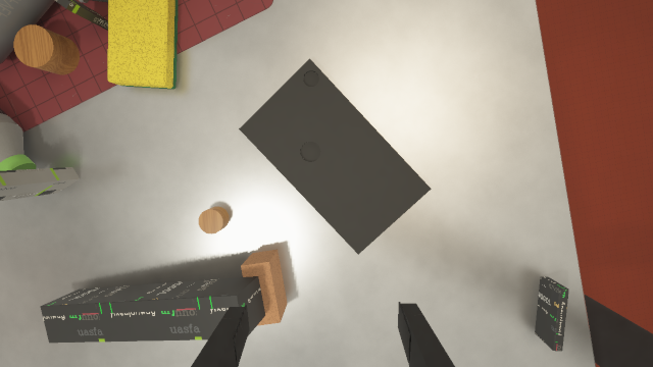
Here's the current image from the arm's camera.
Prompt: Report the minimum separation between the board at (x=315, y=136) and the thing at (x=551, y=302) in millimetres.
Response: roughly 161 mm

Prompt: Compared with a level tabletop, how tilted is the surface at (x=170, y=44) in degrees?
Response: roughly 88°

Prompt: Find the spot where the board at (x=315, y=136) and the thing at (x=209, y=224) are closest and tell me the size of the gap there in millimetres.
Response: roughly 78 mm

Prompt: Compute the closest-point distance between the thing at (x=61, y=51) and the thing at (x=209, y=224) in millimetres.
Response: roughly 218 mm

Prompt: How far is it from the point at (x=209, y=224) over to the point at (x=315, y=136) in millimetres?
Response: roughly 153 mm

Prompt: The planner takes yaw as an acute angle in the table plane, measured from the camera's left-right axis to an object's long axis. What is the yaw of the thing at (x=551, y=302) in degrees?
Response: roughly 88°

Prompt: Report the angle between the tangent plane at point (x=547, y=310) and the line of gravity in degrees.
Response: roughly 0°

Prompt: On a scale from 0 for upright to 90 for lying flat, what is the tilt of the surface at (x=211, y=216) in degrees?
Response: roughly 89°

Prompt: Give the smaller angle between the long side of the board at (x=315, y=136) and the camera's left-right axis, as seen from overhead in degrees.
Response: roughly 47°

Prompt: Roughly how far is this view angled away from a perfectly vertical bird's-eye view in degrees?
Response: roughly 6°

